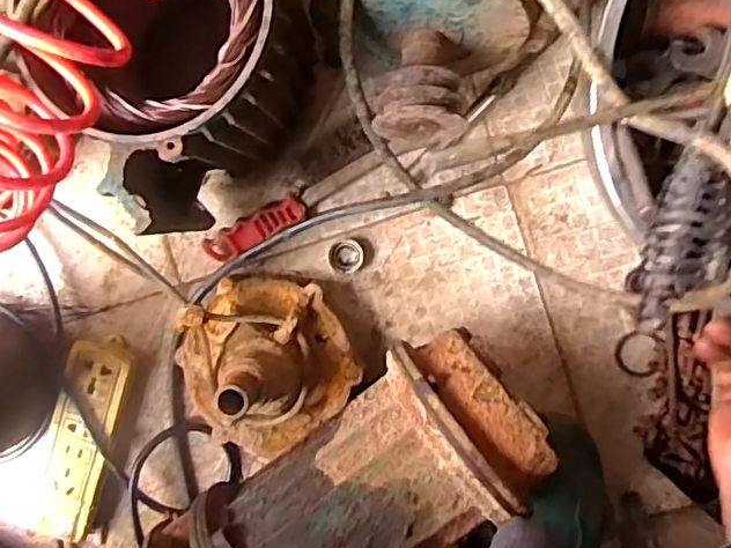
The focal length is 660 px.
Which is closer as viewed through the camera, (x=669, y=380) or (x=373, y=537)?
(x=373, y=537)

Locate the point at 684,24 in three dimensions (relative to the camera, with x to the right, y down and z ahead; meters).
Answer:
(0.217, -0.173, 0.483)

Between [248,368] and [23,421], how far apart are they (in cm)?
21.9

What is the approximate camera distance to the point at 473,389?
465 mm

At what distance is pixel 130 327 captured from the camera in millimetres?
606

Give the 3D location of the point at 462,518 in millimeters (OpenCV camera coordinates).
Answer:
(65, 171, 482)

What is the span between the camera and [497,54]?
50.6 cm

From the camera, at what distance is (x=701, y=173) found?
409mm

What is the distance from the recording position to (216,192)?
1.934 feet

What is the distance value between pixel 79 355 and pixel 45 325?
0.05 metres

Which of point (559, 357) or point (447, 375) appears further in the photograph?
point (559, 357)

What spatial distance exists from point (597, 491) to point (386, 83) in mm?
357

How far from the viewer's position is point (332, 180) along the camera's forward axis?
577 millimetres

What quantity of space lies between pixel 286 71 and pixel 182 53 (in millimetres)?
103

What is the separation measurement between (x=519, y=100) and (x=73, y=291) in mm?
443

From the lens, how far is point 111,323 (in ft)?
1.99

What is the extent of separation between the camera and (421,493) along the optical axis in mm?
466

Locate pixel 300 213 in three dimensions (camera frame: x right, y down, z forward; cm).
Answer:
(-6.0, -5.4, 57.9)

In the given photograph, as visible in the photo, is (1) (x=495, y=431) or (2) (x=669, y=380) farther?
(2) (x=669, y=380)

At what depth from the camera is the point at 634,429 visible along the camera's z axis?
59.8cm

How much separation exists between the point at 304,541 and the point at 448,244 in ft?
0.89
